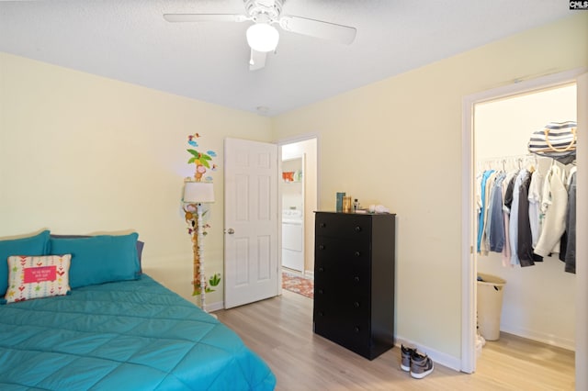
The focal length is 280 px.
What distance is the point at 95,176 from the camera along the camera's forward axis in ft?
8.68

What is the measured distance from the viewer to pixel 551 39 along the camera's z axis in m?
1.81

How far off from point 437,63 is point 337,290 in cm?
216

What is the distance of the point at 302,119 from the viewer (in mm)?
3541

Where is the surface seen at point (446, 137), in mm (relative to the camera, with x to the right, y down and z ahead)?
(1252, -478, 2283)

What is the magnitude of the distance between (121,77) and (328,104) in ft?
6.97

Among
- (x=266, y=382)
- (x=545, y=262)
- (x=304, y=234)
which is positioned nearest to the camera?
(x=266, y=382)

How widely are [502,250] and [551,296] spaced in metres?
0.64

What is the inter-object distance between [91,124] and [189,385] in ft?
8.37

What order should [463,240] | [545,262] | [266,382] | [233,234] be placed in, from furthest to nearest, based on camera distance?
[233,234], [545,262], [463,240], [266,382]

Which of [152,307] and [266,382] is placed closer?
[266,382]

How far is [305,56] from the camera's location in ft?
7.44

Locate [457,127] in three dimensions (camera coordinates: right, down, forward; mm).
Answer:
(1304, -544, 2219)

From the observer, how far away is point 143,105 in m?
2.92

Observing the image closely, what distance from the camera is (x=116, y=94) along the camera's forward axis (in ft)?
9.04

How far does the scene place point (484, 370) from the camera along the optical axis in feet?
7.13

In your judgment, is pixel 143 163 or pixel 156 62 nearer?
pixel 156 62

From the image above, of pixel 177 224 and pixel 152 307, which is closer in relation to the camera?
pixel 152 307

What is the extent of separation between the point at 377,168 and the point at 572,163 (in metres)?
1.64

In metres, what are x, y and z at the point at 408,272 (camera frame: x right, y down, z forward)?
(1.04, 0.69, 2.53)

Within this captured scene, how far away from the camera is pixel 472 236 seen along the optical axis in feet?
7.09

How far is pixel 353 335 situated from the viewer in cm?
244

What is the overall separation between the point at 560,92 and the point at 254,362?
3.42 m
